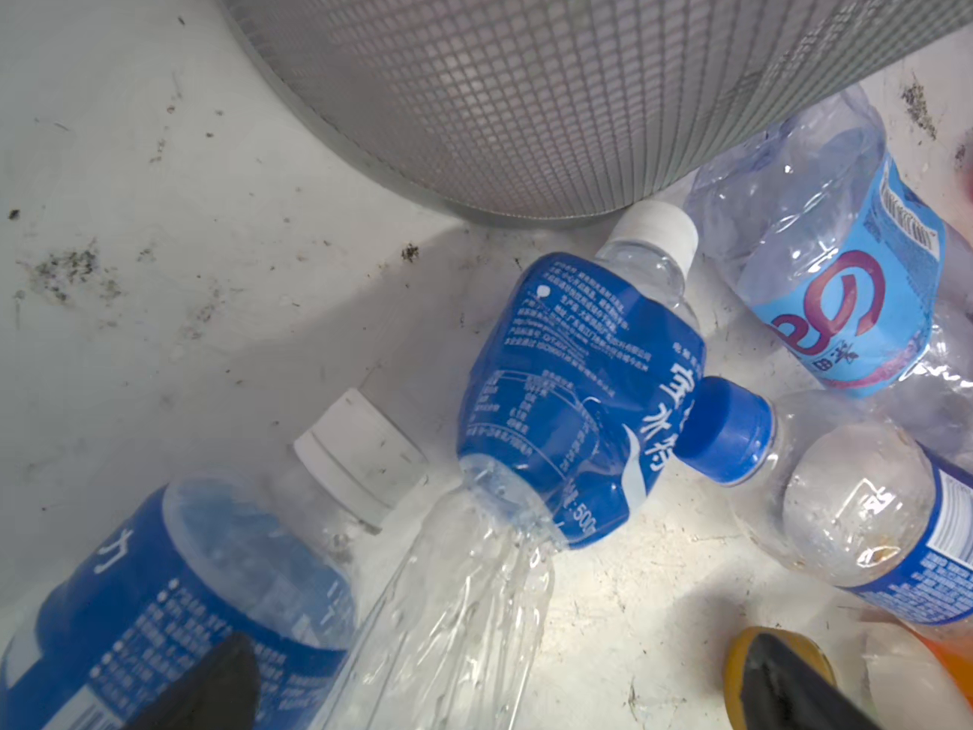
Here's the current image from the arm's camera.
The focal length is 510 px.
Looking at the image, how far left or right of the fingertips is the blue-labelled bottle at pixel (579, 393) (mm)? Use signs: + is right. 19
Determine if the end effector, advanced 30 millimetres along its pointing direction, would still be short of the blue-labelled bottle at pixel (579, 393). Answer yes or no. Yes
Based on the wrist camera, what up or down move of the end effector aligns it with the blue-labelled bottle at pixel (579, 393) (mm)? Use signs: + is down. -28
